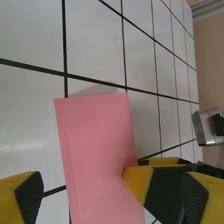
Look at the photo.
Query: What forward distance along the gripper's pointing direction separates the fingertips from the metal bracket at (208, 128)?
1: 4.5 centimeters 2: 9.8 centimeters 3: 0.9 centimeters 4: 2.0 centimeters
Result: 2
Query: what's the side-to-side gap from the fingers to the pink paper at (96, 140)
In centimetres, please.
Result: 1.5 centimeters to the left
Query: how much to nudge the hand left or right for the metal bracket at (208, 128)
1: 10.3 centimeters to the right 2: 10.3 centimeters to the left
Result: 1
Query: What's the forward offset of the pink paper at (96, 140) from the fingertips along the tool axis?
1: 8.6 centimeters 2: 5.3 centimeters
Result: 1
